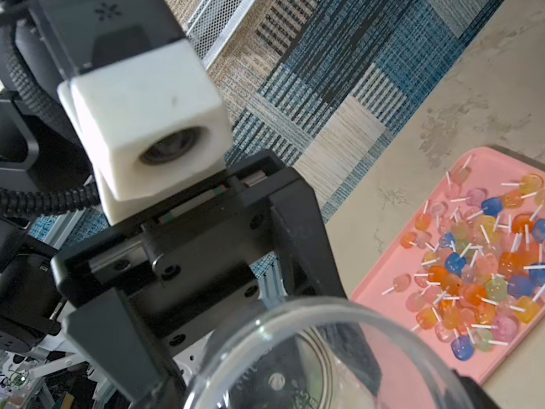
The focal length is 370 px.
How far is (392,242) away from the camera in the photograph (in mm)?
535

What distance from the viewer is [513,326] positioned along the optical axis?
0.342 meters

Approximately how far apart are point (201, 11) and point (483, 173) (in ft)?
1.601

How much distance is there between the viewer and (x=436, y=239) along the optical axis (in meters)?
0.475

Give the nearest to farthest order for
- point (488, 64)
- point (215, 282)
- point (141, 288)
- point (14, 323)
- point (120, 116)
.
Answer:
point (120, 116) → point (141, 288) → point (215, 282) → point (14, 323) → point (488, 64)

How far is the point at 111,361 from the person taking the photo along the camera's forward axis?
13.8 centimetres

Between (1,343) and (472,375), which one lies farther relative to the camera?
(1,343)

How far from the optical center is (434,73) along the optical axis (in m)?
0.718

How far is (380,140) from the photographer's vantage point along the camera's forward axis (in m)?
0.767

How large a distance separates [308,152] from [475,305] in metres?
0.449

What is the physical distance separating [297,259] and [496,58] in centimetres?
56.9

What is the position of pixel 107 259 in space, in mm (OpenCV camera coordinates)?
(-63, 20, 155)

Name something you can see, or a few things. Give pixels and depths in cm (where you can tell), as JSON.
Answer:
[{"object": "jar", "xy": [329, 381]}, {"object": "candies", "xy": [490, 265], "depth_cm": 39.1}]

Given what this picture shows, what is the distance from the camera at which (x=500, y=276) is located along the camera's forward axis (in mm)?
374

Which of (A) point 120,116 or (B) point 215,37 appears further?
(B) point 215,37

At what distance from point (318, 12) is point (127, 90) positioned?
636 millimetres

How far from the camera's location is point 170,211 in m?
0.163

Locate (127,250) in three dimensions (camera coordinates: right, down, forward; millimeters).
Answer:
(-57, 17, 157)
